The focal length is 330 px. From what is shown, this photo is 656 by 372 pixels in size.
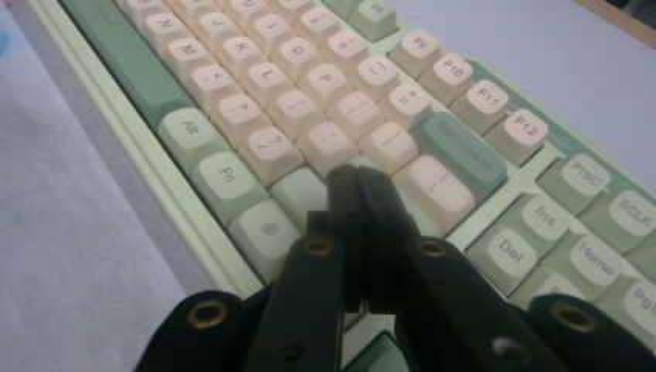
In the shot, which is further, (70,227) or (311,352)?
(70,227)

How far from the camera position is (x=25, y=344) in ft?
0.33

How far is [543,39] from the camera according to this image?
24.2 centimetres

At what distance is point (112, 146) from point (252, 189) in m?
0.07

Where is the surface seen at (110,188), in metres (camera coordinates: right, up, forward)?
(-0.083, -0.001, 0.128)

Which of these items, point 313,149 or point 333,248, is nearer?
point 333,248

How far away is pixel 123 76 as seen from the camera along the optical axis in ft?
0.41

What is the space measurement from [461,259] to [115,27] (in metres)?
0.15

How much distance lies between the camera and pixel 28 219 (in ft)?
0.39

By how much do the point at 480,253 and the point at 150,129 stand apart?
12.3cm

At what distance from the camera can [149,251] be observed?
11.9 centimetres

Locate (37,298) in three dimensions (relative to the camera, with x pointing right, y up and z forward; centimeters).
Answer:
(-9.1, -3.6, 10.6)

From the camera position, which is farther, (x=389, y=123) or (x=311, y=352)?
(x=389, y=123)

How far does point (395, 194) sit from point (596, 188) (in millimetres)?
86

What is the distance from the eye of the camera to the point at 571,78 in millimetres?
222

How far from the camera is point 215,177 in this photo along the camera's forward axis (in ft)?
0.35

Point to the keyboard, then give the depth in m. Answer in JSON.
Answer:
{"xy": [310, 99], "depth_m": 0.128}

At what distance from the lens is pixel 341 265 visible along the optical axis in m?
0.07
